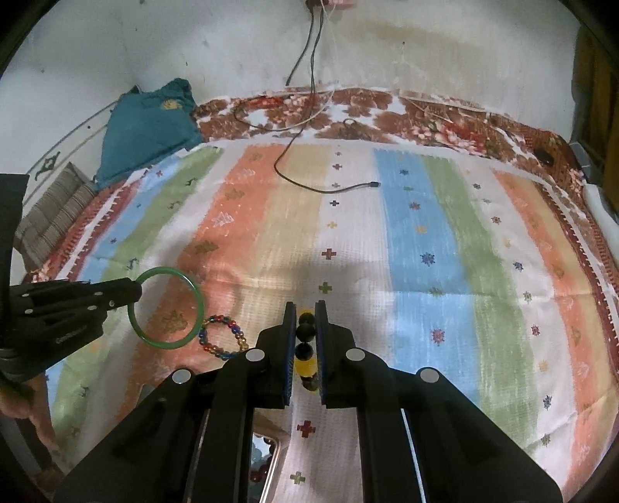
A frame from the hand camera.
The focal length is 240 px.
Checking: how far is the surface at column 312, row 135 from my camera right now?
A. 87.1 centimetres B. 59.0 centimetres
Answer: B.
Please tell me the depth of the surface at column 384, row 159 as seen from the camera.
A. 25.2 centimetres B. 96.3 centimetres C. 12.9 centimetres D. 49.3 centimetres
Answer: D.
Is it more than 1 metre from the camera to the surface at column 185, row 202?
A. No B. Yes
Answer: A.
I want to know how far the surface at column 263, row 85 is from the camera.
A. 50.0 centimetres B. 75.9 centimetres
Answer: B.
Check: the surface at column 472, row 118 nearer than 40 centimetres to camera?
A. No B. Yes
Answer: A.
